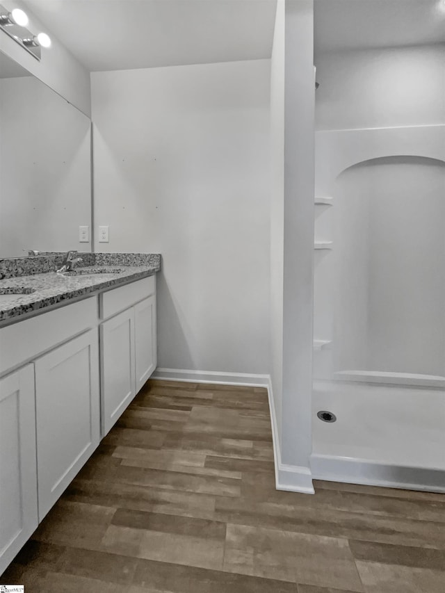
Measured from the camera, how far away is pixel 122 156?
2242 millimetres

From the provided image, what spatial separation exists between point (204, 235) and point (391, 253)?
1.30m

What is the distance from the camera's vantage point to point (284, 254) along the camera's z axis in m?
1.25

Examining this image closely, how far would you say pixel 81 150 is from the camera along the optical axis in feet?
7.14

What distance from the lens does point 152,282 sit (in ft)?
7.19

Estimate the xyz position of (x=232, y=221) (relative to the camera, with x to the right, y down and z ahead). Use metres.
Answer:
(0.07, -0.55, 2.18)

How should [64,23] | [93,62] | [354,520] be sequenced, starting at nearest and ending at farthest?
[354,520] < [64,23] < [93,62]

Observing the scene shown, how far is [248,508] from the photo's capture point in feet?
3.87

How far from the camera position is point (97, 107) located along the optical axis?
7.36 feet

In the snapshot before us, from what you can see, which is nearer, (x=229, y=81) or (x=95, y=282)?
(x=95, y=282)

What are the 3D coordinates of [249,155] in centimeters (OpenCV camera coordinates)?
(19, -100, 212)

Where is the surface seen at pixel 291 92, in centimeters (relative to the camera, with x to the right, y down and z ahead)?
(27, -81, 118)

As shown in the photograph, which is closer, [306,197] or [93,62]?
[306,197]

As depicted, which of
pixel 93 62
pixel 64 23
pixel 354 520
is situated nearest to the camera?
pixel 354 520

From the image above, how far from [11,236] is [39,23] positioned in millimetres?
1285

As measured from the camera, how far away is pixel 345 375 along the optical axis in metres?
2.10

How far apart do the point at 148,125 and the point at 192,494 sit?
233 cm

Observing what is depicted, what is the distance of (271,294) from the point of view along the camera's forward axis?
204 centimetres

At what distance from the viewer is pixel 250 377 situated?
2.26 meters

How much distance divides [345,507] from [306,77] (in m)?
1.70

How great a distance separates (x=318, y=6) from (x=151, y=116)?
122 centimetres

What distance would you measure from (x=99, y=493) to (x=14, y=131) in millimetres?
1863

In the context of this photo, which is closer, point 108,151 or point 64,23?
point 64,23
